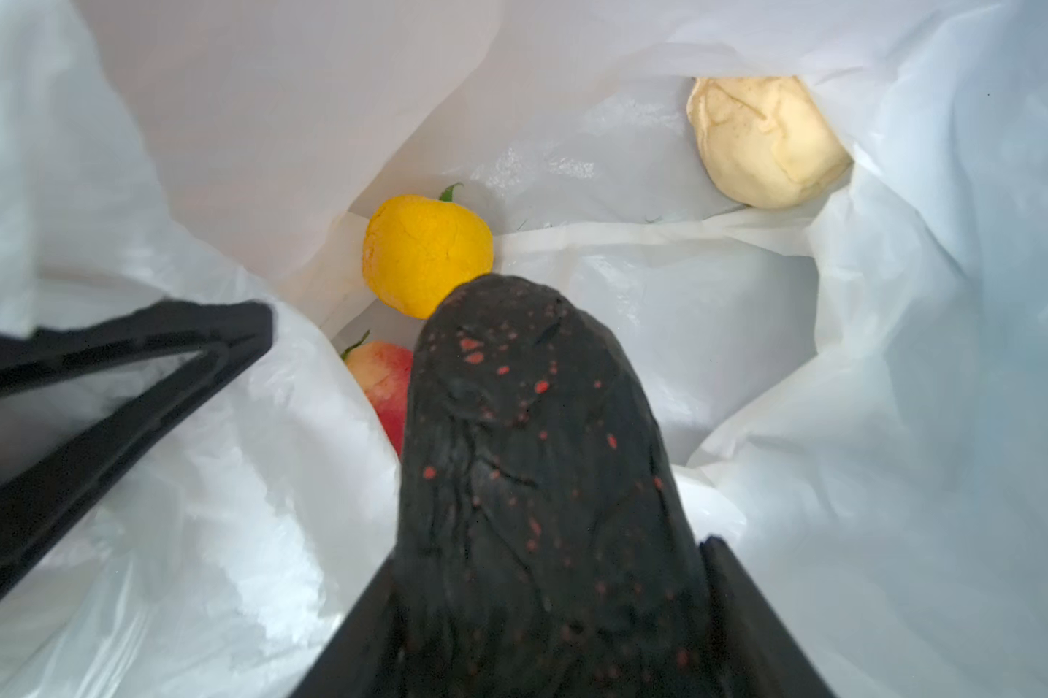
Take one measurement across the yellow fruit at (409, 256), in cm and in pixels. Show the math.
True span: about 6.3 cm
Edge pixels: (369, 286), (471, 211)
Span in pixels = sqrt((471 - 369)^2 + (286 - 211)^2) = 127 px
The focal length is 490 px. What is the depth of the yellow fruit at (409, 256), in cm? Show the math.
Distance from the camera = focal length * true span / span in pixels = 490 * 6.3 / 127 = 24.3 cm
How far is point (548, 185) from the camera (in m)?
0.29
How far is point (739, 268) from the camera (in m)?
0.27
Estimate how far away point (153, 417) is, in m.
0.12
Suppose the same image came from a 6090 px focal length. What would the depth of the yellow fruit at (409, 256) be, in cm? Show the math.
Distance from the camera = focal length * true span / span in pixels = 6090 * 6.3 / 127 = 302.1 cm
